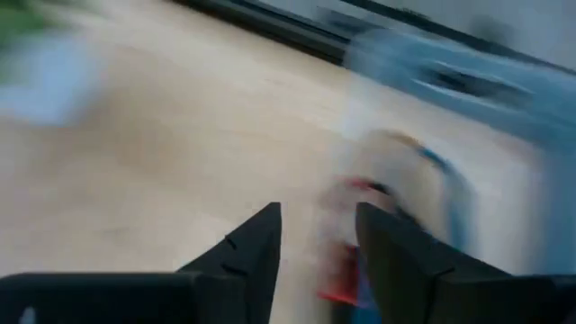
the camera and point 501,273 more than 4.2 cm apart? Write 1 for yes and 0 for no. 1
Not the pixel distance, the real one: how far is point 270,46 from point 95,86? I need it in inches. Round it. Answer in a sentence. The Euclidean distance from point 270,46 to point 95,86 measures 6 in.
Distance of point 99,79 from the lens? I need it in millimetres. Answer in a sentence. The depth of point 99,79 is 241 mm.
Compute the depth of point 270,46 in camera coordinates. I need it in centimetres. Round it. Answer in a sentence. Measured from the camera, point 270,46 is 26 cm away.
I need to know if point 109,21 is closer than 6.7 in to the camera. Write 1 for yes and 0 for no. 0
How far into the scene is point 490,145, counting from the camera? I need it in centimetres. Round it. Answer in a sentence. The distance between the lens and point 490,145 is 23 cm.
